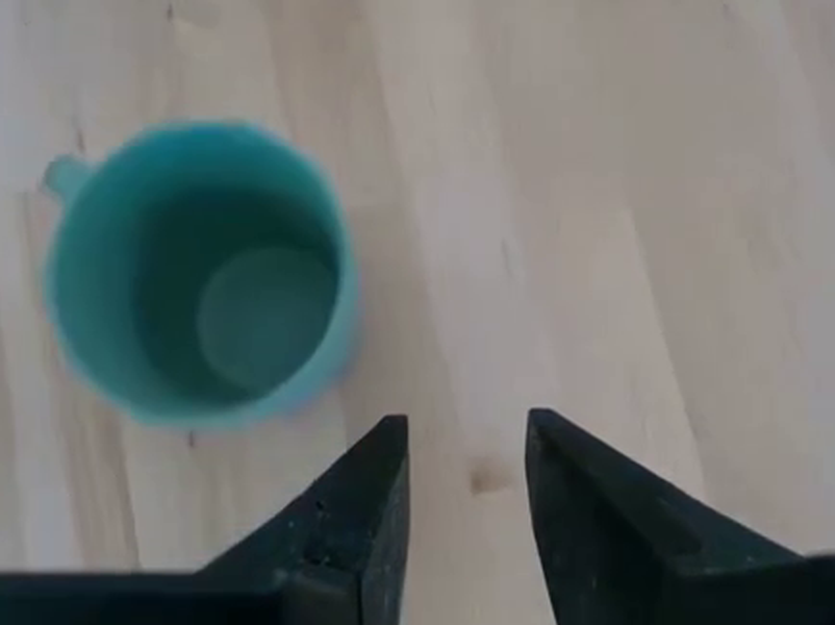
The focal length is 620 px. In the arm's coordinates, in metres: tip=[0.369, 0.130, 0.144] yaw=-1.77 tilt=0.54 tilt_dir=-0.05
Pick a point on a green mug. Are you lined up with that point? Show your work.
Green mug: at (201, 277)
Where the gripper would land: (465, 448)
Gap right in the picture ≈ -0.109 m
Gap up in the picture ≈ 0.069 m
Picture right, in the arm's axes = (cos(yaw), sin(yaw)) = (cos(-1.77), sin(-1.77)) = (-0.198, -0.980)
Picture up, in the arm's axes = (-sin(yaw), cos(yaw)) = (0.980, -0.198)
Move = gap right × picture right + gap up × picture up = -0.109 × (-0.198, -0.980) + 0.069 × (0.980, -0.198) = (0.089, 0.093) m
Target = tip + move = (0.369, 0.130) + (0.089, 0.093) = (0.458, 0.223) m
Distance to move = √(0.089² + 0.093²) = 0.129 m
Lined up (within 0.02 m)? 0.129 ≥ 0.02, so no
